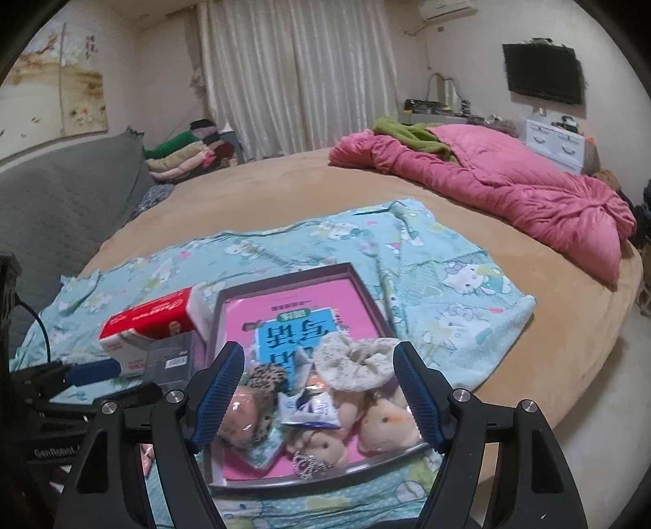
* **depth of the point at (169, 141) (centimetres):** 151.0
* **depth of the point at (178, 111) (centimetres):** 197.2
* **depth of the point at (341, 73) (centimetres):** 217.8
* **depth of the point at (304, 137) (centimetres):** 256.4
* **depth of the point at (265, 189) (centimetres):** 96.3
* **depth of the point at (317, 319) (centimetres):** 35.7
